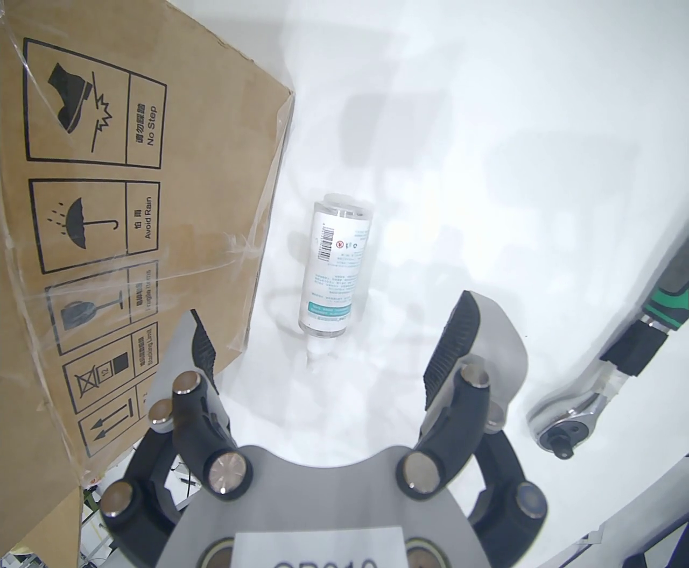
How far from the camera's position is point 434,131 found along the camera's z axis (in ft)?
0.540

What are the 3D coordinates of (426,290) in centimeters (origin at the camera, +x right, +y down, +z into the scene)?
(6.5, 0.7, 19.9)

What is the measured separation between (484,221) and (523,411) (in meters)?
0.156

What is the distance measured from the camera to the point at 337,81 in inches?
6.77

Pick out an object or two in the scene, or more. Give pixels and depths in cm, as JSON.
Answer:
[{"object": "printed label", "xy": [334, 265], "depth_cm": 17.5}]

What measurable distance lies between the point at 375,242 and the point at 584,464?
0.251m

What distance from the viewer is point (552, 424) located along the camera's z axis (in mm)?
179

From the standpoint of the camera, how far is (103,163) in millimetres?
93

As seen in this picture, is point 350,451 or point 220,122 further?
point 350,451

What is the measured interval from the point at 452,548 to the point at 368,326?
178mm

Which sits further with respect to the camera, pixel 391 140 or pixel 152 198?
pixel 391 140

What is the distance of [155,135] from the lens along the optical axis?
0.352ft

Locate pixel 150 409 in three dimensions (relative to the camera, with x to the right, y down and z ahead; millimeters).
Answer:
(-63, 42, 83)

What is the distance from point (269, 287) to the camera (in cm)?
24.5

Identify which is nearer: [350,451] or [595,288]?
[595,288]

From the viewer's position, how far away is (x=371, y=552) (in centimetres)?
4.6

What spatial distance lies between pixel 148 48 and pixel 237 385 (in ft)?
1.005

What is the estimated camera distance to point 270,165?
0.192 m
